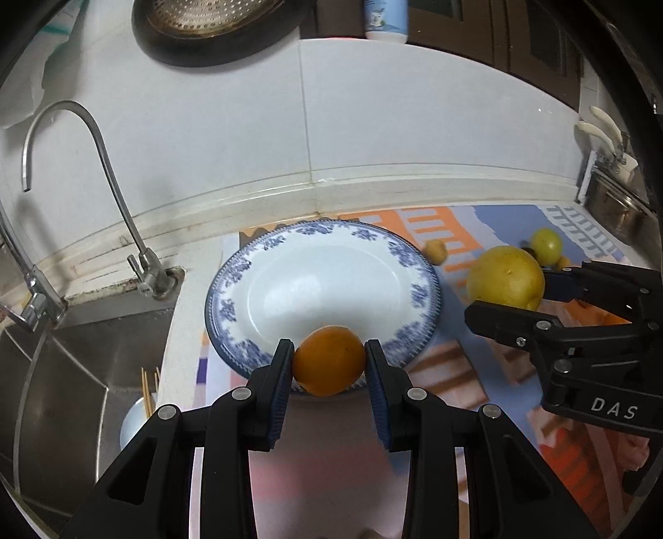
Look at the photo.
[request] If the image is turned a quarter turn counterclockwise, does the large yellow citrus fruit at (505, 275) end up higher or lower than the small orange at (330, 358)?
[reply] Higher.
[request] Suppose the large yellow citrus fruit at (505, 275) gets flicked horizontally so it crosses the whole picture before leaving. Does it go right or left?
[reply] Left.
